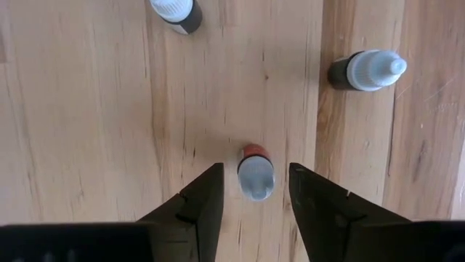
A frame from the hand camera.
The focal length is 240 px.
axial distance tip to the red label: 2.2 centimetres
